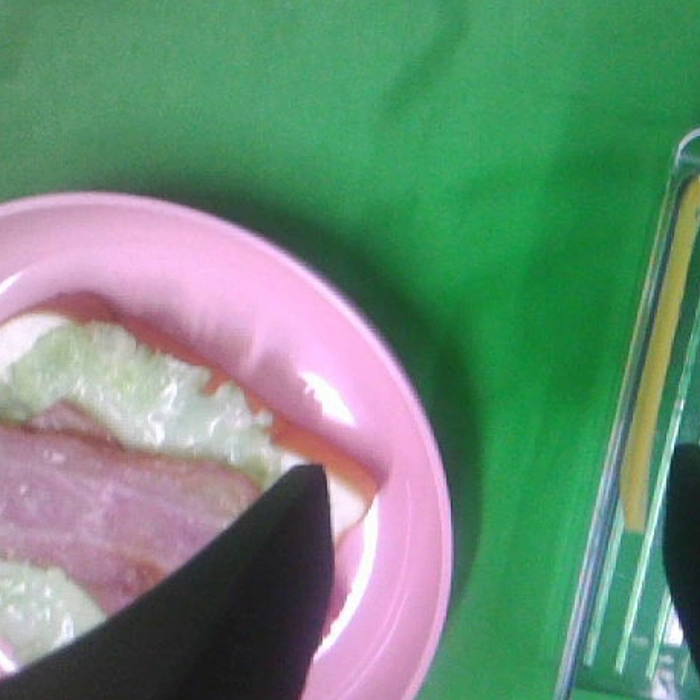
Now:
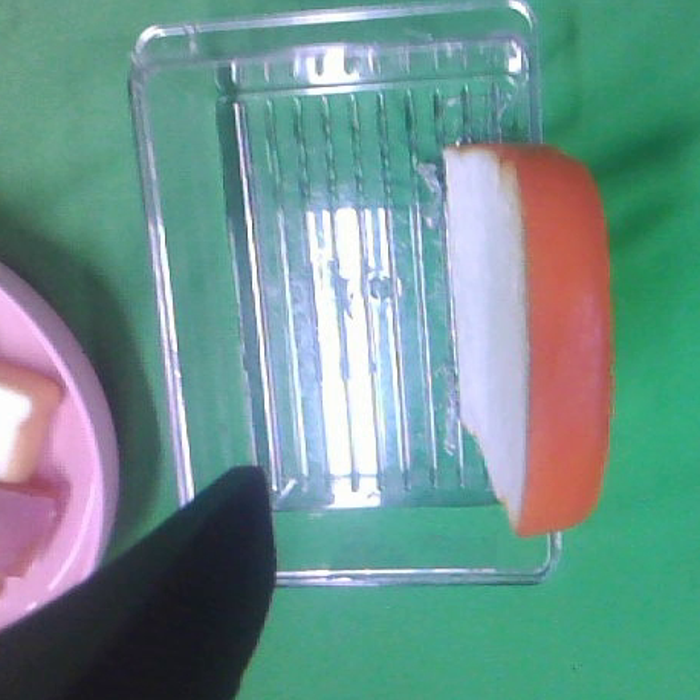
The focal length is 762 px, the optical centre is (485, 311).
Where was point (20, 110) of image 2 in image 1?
[428, 157]
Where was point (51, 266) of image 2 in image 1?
[404, 341]
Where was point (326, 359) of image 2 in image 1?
hidden
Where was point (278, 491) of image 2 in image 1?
[591, 661]
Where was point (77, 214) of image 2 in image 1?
[455, 290]
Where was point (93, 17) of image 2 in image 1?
[551, 77]
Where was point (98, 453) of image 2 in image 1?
[436, 588]
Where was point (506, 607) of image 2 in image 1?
out of view
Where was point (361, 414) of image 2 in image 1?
out of view
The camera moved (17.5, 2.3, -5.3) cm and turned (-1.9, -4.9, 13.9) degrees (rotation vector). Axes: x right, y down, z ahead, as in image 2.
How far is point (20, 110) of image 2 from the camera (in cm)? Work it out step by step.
Same point in image 1: (428, 157)
Lens distortion: small
Corrected for the turn = (428, 157) rotated by (1.9, 4.9, -13.9) degrees = (454, 142)
Disparity in x = 454 - 20 = 434 px
Pixels from centre = 454 - 485 = -31 px
Depth = (focal length × move right - pixels from centre × move ahead) / disparity = (762 × 17.5 - (-31) × (-5.3)) / 434 = (13335 - 164.3) / 434 = 13170.7 / 434 = 30.3 cm
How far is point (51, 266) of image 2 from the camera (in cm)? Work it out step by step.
Same point in image 1: (404, 341)
Lens distortion: small
Corrected for the turn = (404, 341) rotated by (1.9, 4.9, -13.9) degrees = (475, 326)
Disparity in x = 475 - 51 = 424 px
Pixels from centre = 475 - 485 = -10 px
Depth = (focal length × move right - pixels from centre × move ahead) / disparity = (762 × 17.5 - (-10) × (-5.3)) / 424 = (13335 - 53) / 424 = 13282 / 424 = 31.3 cm
